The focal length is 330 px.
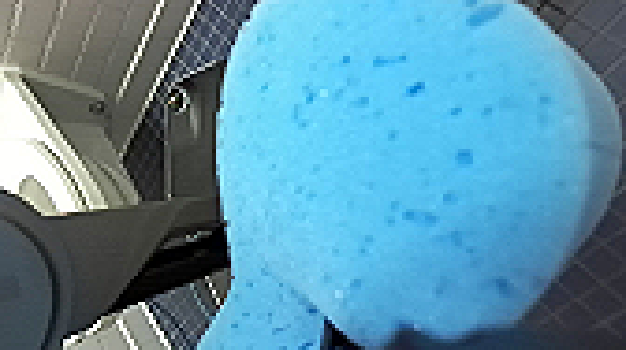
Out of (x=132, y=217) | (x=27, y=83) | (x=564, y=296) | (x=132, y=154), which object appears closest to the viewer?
(x=132, y=217)

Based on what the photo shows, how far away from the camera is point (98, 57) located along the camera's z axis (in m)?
0.907

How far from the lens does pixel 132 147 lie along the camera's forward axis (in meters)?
1.112

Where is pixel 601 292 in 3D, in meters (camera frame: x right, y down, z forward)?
(0.521, 0.201, 0.565)

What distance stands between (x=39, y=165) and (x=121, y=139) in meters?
0.389

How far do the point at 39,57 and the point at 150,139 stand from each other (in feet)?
1.141

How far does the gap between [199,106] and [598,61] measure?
0.718 m

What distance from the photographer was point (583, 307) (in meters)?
0.581

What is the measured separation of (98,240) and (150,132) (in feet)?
3.127

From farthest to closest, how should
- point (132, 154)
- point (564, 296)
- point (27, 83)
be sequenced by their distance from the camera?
point (132, 154) > point (27, 83) > point (564, 296)

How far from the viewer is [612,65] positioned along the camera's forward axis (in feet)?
1.764

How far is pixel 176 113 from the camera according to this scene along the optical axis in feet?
2.238

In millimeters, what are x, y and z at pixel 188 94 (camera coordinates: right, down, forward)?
(-236, -170, 663)

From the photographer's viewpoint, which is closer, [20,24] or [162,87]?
[20,24]

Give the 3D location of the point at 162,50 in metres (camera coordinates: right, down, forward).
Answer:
(-0.441, -0.397, 1.007)

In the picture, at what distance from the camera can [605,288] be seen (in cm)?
56.2

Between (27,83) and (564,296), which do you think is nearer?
(564,296)

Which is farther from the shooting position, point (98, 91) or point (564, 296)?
point (98, 91)

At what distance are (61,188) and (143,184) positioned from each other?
0.388 meters

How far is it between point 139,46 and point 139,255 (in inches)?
36.73

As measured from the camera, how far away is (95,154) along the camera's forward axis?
3.016 feet

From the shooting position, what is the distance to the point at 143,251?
9.15 inches

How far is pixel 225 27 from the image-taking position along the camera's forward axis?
96.4 cm
